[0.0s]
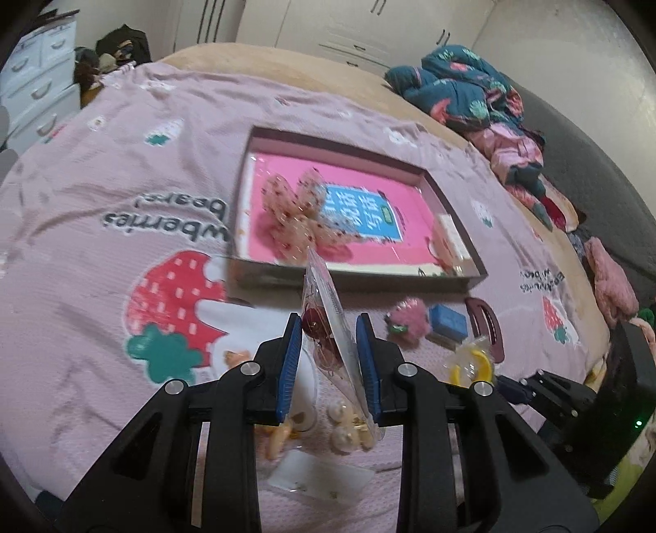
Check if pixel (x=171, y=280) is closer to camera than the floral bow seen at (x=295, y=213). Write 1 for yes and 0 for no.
1
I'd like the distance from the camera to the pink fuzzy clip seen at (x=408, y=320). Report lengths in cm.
20.7 centimeters.
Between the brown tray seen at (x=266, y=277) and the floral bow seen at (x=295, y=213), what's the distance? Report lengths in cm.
7.6 centimeters.
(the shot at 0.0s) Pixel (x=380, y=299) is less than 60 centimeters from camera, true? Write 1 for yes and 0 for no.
1
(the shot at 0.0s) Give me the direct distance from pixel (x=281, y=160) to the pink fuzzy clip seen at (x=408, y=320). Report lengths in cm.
26.2 centimeters.
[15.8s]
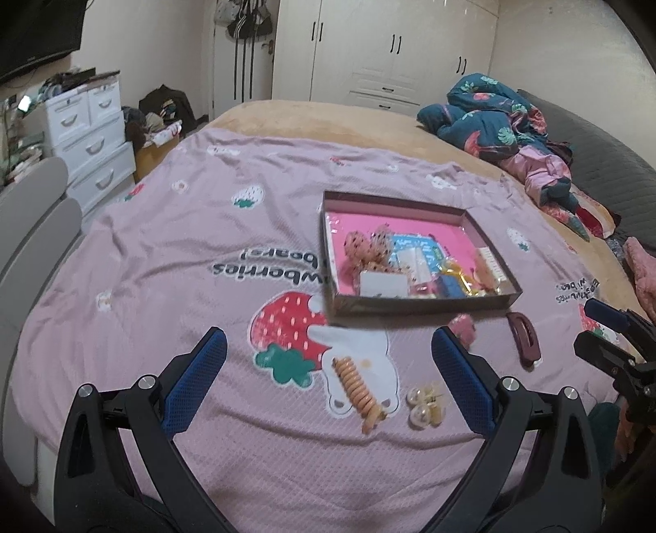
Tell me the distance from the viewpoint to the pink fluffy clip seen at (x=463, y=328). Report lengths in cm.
25.4 centimeters.
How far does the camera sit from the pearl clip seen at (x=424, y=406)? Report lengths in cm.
19.9 centimeters.
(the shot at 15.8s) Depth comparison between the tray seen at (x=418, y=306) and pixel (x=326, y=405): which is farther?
The tray seen at (x=418, y=306).
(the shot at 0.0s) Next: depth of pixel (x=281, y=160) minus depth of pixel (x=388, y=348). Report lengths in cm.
23.6 centimeters.
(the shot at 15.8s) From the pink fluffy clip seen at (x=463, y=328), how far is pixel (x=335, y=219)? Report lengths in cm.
26.8 centimeters.
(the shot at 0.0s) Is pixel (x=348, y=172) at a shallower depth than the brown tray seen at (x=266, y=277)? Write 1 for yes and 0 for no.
0
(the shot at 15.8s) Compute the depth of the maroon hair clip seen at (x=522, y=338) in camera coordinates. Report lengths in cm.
26.4 centimeters.
